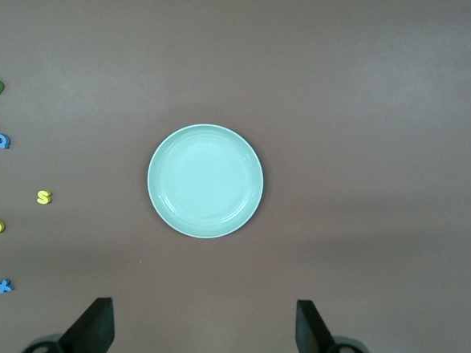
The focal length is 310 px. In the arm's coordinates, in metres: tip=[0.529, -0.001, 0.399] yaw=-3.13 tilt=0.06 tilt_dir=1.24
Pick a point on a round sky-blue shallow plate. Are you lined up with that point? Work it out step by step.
Round sky-blue shallow plate: pixel (205, 176)
Where the gripper would land: (224, 190)
Error right in the image ≈ -0.032 m
Error up in the image ≈ 0.023 m
Image right, in the arm's axes = (cos(yaw), sin(yaw)) = (cos(-3.13), sin(-3.13)) = (-1.000, -0.012)
Image up, in the arm's axes = (-sin(yaw), cos(yaw)) = (0.012, -1.000)
Move = error right × image right + error up × image up = -0.032 × (-1.000, -0.012) + 0.023 × (0.012, -1.000) = (0.032, -0.023) m
Target = tip + move = (0.529, -0.001) + (0.032, -0.023) = (0.561, -0.024) m
Length of the move = √(0.032² + (-0.023)²) = 0.039 m
Lined up (within 0.02 m)? 0.039 ≥ 0.02, so no
